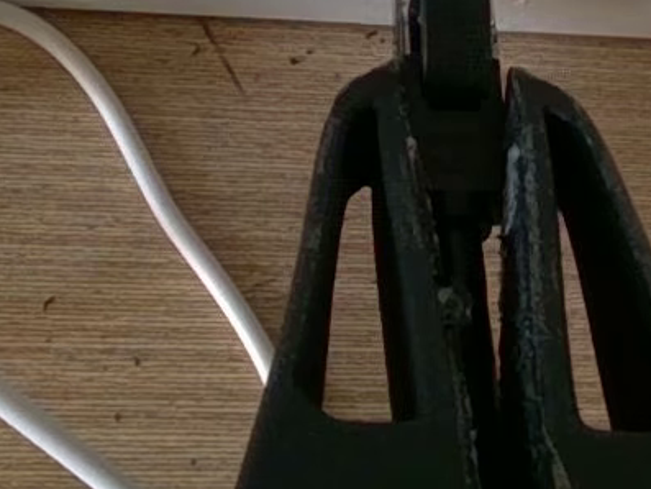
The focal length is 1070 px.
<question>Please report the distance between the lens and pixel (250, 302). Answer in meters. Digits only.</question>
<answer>0.145</answer>
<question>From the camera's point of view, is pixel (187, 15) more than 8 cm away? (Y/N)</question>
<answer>Y</answer>
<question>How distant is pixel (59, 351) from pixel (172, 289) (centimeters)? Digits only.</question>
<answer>1.7</answer>
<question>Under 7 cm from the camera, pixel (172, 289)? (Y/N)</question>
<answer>N</answer>
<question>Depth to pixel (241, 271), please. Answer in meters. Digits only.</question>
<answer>0.146</answer>
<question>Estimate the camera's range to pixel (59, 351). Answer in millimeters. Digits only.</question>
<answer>140</answer>
